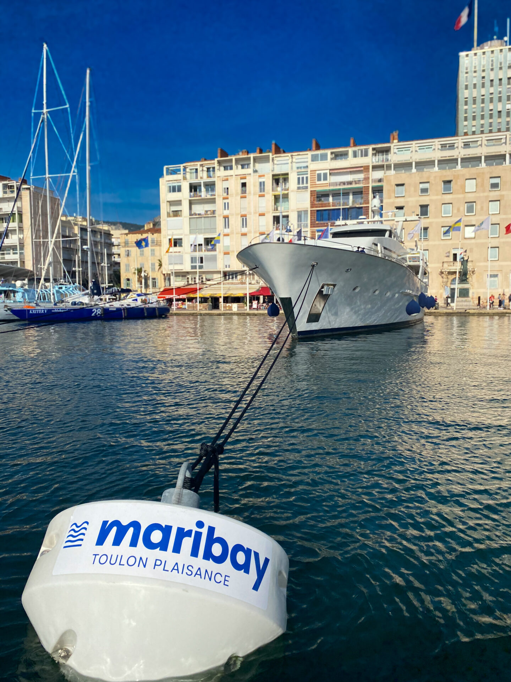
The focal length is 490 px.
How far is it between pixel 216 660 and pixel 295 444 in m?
4.99

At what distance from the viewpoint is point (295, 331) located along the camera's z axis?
22.3 metres

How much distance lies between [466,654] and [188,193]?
66.5 metres

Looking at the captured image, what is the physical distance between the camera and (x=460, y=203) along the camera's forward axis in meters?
54.7

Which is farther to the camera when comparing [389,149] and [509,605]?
[389,149]

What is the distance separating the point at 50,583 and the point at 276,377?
11.2 m

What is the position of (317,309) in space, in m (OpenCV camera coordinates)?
(2.80, -1.40, 22.12)

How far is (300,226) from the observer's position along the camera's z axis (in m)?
59.0

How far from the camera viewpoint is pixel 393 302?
2672cm

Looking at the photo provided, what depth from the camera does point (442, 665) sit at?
3225 mm

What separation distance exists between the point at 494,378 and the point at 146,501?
40.8 ft

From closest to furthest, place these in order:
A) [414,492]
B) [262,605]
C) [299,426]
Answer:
1. [262,605]
2. [414,492]
3. [299,426]

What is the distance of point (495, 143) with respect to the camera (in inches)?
2258

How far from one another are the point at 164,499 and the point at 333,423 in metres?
5.99

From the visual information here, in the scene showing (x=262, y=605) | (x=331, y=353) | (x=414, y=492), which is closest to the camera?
(x=262, y=605)

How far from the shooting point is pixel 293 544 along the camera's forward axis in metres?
4.67

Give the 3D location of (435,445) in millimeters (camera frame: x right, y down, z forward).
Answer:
(2775, 1613, 7531)

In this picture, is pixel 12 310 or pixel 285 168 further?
pixel 285 168

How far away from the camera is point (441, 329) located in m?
29.6

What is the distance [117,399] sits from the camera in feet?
36.0

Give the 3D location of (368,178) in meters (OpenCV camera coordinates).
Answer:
(13.77, -19.73, 59.66)

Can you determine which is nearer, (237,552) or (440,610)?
(237,552)

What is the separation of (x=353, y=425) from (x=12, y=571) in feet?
19.4
